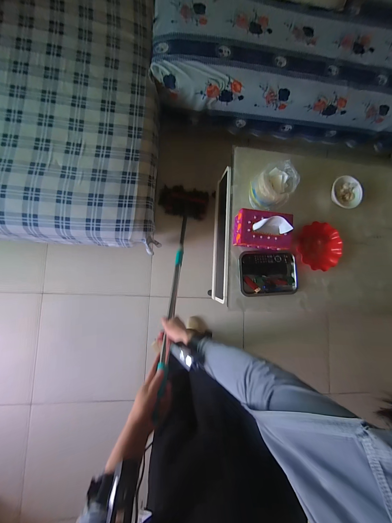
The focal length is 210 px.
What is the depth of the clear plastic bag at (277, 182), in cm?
85.3
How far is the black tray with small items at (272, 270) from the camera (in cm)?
86.4
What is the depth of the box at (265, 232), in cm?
80.5
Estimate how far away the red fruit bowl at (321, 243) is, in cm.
90.3
